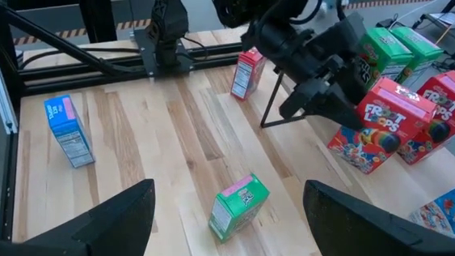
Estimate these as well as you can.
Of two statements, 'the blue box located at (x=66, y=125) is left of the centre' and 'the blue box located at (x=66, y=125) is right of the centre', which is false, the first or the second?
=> the second
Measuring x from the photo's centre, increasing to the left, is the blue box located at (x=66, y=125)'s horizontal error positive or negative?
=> positive
